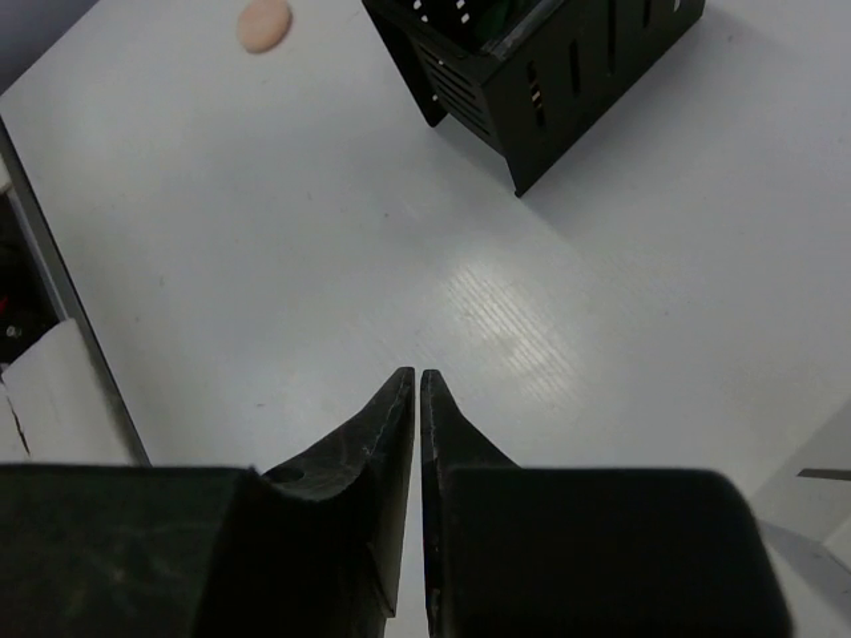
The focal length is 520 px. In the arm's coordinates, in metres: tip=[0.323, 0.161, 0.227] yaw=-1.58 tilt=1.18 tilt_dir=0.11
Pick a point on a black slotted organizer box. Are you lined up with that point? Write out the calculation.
Black slotted organizer box: at (527, 72)
Where the gripper would land, going straight down: (521, 434)
Gap right in the picture ≈ 0.027 m
Gap up in the picture ≈ 0.189 m
Picture right, in the arm's axes = (cos(yaw), sin(yaw)) = (cos(-1.58), sin(-1.58)) = (-0.009, -1.000)
Picture up, in the arm's axes = (-sin(yaw), cos(yaw)) = (1.000, -0.009)
Move = gap right × picture right + gap up × picture up = 0.027 × (-0.009, -1.000) + 0.189 × (1.000, -0.009) = (0.189, -0.029) m
New position = tip + move = (0.323, 0.161) + (0.189, -0.029) = (0.512, 0.132) m
Length of the move = √(0.189² + (-0.029)²) = 0.191 m
Lined up (within 0.02 m)? 0.191 ≥ 0.02, so no
